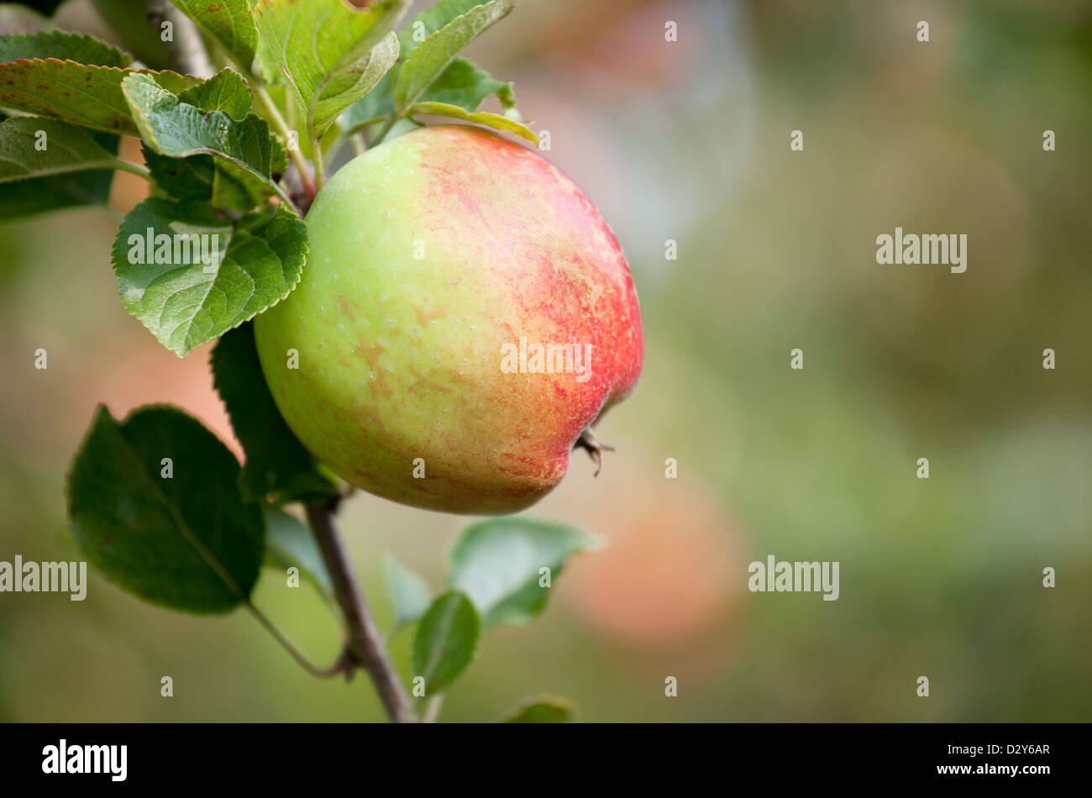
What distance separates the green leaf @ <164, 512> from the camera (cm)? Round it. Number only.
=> 28
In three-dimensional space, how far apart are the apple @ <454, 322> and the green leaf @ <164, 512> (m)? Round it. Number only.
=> 0.10
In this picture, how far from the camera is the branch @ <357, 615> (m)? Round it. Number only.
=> 0.28
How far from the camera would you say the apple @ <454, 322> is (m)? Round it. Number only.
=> 0.22
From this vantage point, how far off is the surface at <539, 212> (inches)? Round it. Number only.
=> 9
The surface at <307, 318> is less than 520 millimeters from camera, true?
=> Yes.
